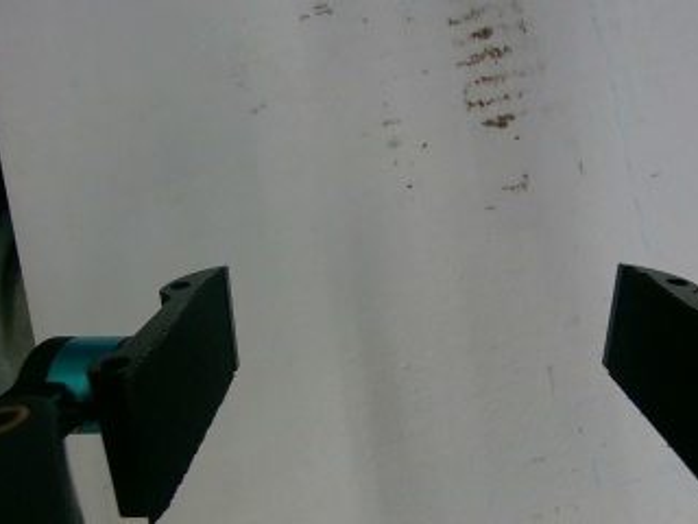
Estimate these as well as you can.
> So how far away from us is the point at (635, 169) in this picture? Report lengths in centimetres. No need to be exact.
Depth: 24 cm.
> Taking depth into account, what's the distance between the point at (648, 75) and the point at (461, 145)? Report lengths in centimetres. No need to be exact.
Around 11 cm.
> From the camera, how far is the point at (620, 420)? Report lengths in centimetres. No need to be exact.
That's 23 cm.
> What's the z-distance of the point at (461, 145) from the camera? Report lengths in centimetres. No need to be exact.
Looks like 24 cm.
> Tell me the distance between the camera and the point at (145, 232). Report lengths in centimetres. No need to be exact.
That's 23 cm.
